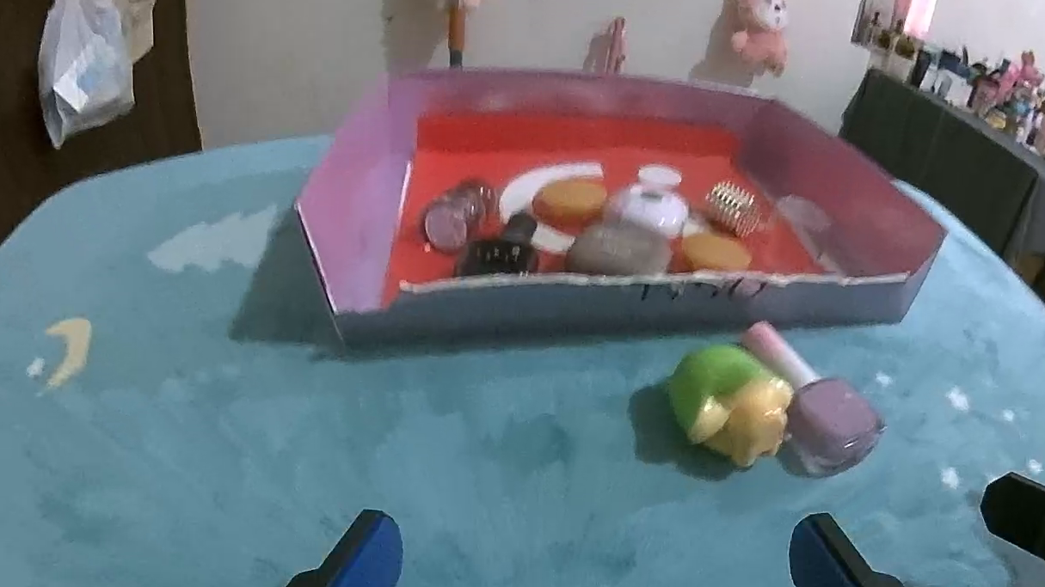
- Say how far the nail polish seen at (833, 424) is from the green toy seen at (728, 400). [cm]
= 5
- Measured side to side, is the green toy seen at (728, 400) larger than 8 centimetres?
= No.
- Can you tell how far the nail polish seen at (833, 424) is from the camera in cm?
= 20
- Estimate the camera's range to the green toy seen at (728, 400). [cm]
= 18
